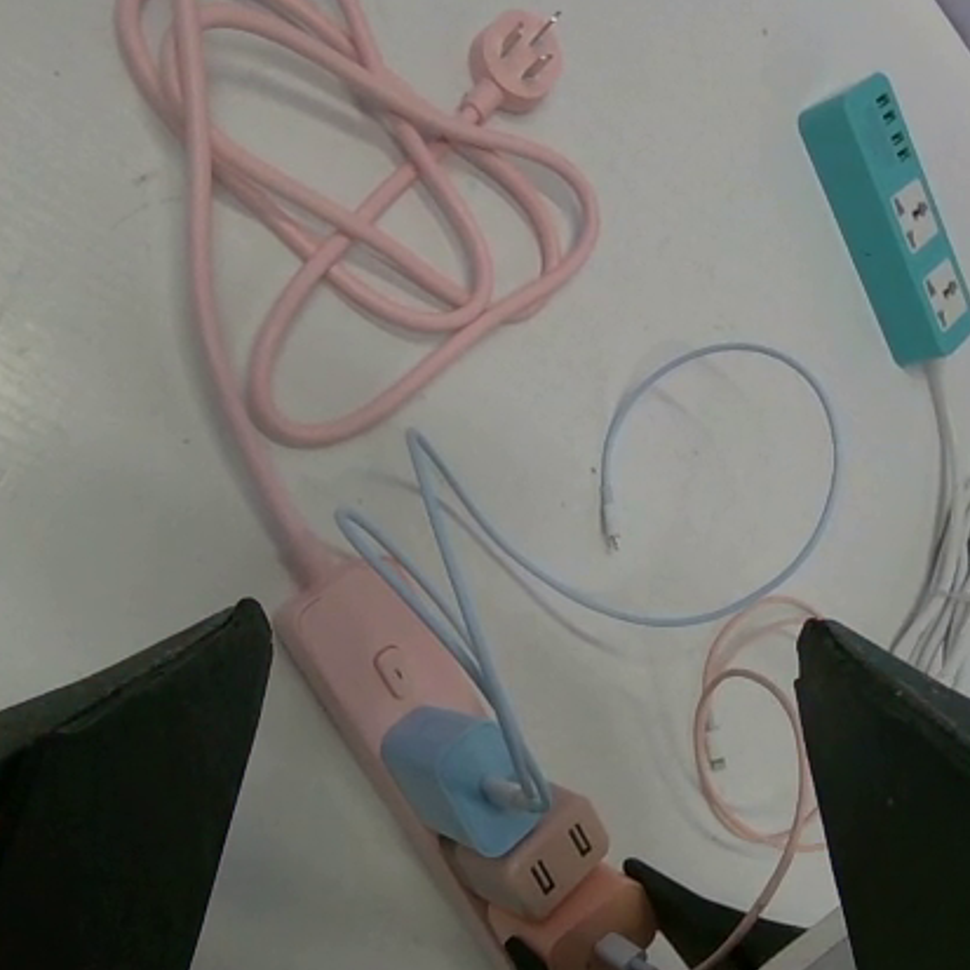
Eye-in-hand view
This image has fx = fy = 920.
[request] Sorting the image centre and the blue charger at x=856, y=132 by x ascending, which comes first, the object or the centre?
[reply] the centre
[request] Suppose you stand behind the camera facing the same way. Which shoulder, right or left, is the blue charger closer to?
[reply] right
